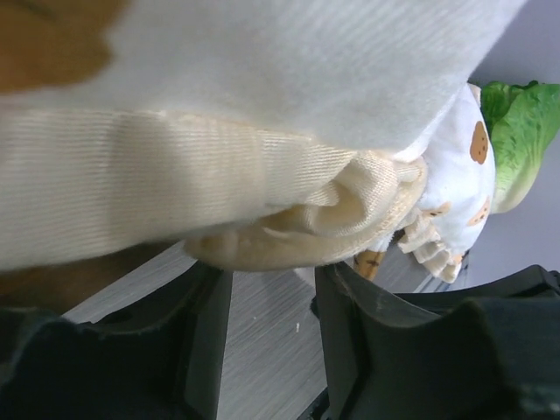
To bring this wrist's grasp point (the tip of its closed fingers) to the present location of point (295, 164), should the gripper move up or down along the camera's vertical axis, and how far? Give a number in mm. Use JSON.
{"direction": "up", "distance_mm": 28}

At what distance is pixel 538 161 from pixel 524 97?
8.6 cm

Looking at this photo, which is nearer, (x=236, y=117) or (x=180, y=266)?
(x=236, y=117)

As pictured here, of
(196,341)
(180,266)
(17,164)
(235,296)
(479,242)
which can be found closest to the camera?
(17,164)

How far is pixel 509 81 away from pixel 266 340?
446 mm

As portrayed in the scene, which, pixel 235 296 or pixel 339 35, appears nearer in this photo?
pixel 339 35

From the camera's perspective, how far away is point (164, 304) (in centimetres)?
8.3

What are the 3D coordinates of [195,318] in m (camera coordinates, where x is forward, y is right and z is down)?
(0.081, -0.020, 0.025)

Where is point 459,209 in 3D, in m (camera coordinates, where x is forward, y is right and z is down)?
(0.334, 0.175, -0.002)

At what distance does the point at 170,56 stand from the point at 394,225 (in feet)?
0.26

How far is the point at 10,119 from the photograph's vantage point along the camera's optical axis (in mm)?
42

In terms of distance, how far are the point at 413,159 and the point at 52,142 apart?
0.08 m

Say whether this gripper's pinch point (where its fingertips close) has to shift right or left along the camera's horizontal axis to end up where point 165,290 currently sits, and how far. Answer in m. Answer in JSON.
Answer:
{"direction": "left", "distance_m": 0.028}

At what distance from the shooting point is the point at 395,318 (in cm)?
7.0

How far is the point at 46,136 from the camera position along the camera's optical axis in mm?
45

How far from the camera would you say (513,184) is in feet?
1.43

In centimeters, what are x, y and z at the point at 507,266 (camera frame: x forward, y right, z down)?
(55.1, 36.7, 8.8)

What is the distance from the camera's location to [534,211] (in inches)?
19.43

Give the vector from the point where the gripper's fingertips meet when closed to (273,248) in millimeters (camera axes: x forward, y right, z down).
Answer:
(-54, 1, -8)

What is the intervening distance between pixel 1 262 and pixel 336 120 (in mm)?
57

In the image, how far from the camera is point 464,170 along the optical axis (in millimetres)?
310

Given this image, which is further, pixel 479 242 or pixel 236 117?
pixel 479 242

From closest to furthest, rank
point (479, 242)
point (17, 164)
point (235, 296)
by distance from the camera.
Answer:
point (17, 164) → point (235, 296) → point (479, 242)

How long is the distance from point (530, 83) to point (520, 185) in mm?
125

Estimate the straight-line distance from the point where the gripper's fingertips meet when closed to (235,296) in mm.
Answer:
90

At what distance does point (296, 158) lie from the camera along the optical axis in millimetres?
67

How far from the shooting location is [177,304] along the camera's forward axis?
0.08 meters
